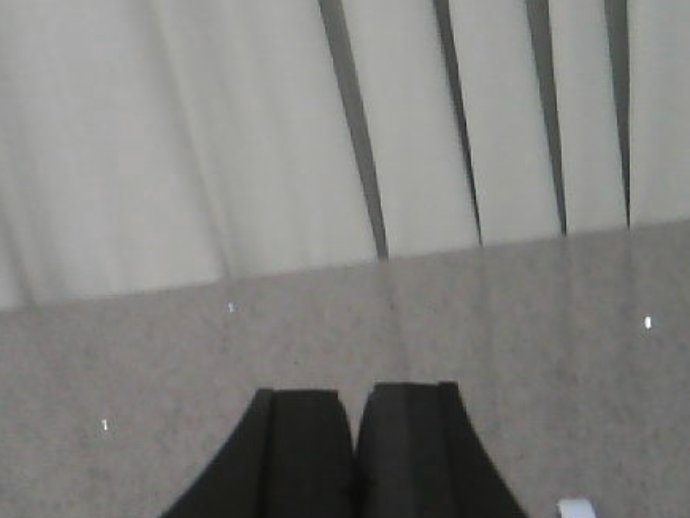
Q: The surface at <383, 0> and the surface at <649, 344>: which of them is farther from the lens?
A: The surface at <383, 0>
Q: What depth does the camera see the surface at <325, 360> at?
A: 63.4 cm
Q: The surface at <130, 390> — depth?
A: 64.9 cm
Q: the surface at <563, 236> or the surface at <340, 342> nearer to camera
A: The surface at <340, 342>
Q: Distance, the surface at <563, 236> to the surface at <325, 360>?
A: 28.4 cm
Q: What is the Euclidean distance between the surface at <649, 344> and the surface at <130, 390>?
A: 40.9 cm
